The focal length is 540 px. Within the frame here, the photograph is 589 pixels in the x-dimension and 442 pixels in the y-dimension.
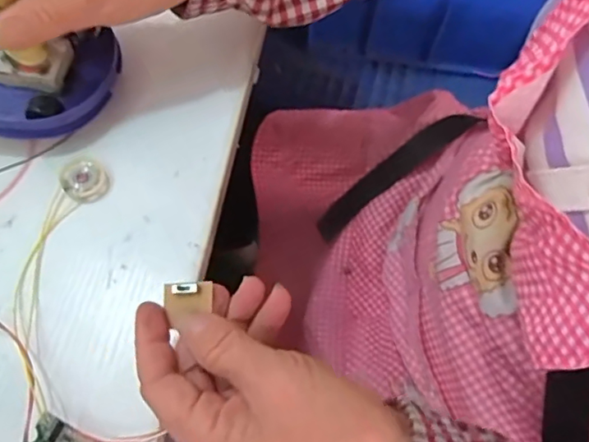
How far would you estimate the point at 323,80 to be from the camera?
0.84 metres

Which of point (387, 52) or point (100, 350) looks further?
point (387, 52)

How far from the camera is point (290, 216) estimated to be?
604 mm

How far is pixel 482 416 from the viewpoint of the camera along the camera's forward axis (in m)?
0.38

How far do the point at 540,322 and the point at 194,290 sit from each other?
0.542 ft

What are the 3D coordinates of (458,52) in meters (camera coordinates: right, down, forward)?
(0.250, -0.257, 0.823)

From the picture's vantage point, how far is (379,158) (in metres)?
0.55

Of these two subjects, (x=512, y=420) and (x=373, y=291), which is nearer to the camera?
(x=512, y=420)

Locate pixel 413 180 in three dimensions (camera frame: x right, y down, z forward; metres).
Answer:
(0.115, -0.040, 0.524)

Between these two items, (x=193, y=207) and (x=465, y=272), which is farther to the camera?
(x=465, y=272)

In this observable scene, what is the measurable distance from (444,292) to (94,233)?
0.772 ft

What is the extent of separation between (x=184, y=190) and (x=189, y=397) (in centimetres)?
14.6

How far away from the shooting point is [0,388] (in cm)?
28.4

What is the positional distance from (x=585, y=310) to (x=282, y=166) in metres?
0.41

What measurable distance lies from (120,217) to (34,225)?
5.0 cm

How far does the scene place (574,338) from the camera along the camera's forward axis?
236mm

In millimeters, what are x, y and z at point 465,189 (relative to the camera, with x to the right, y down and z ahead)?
(116, -22, 369)

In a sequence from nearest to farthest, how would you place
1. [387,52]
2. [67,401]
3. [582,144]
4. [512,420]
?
[582,144] < [67,401] < [512,420] < [387,52]

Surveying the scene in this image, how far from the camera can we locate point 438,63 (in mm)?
830

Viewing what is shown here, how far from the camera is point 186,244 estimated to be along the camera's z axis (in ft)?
1.05

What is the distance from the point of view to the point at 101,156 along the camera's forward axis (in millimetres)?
337

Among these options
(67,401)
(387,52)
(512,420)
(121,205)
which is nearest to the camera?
(67,401)

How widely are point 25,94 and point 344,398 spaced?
26.7 centimetres
